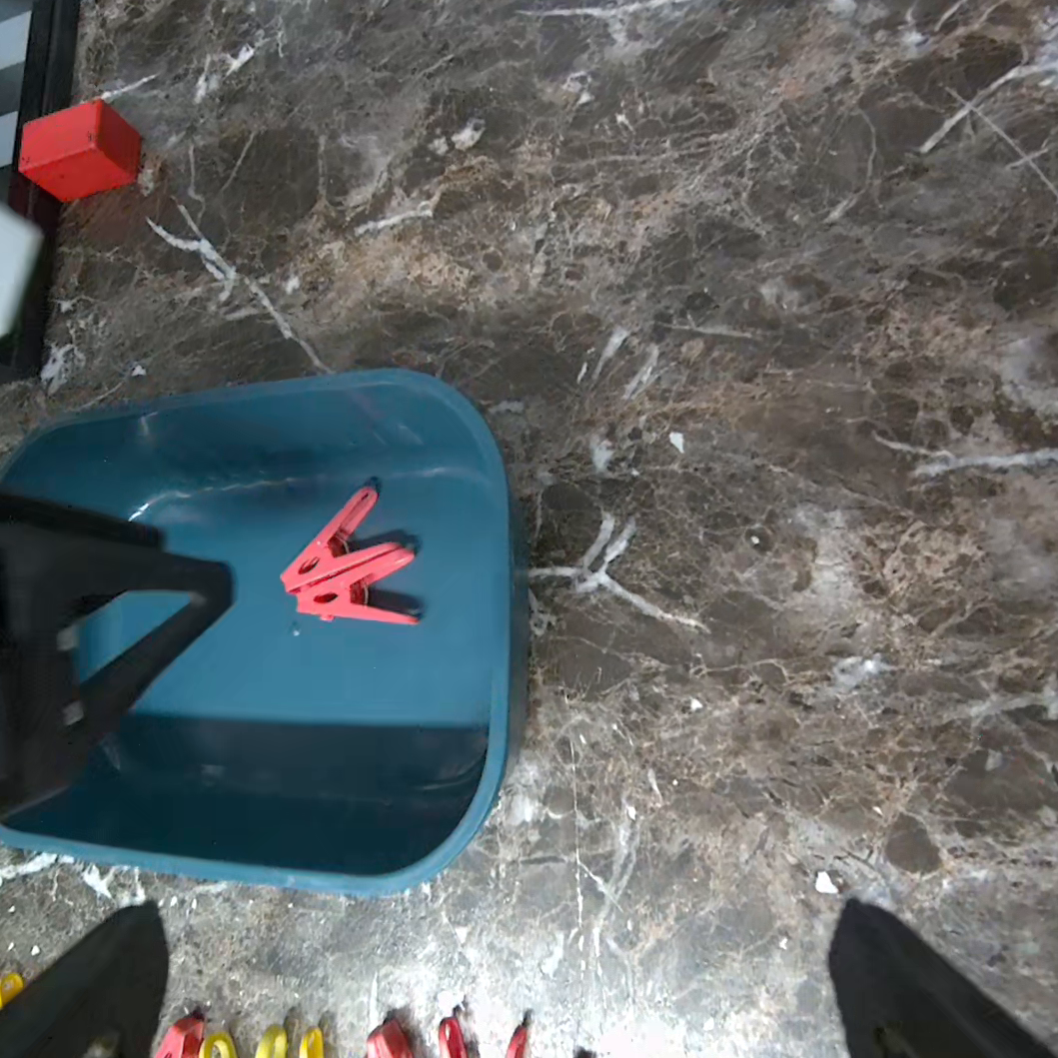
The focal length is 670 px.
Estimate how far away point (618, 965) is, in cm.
24.8
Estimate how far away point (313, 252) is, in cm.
34.4
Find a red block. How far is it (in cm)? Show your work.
Position in the image: (80, 151)
Edge pixels: (19, 169), (139, 134)
Span in pixels = √((139 − 19)² + (169 − 134)²) = 125 px
Physical span ≈ 6.9 cm
Depth = focal length × physical span ÷ span in pixels = 670 × 6.9 ÷ 125 = 37.0 cm
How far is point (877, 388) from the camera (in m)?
0.251
